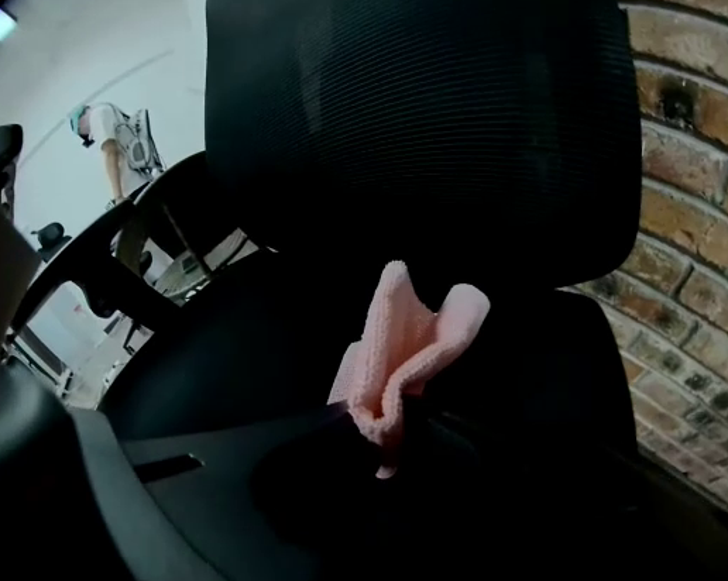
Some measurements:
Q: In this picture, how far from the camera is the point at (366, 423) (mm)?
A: 85 mm
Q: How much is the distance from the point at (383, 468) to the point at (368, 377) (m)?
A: 0.058 m
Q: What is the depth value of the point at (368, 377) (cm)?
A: 9.8 cm
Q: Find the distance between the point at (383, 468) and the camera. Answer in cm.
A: 9.8 cm
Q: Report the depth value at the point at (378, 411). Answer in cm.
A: 9.4 cm
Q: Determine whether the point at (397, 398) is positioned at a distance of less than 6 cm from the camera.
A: No
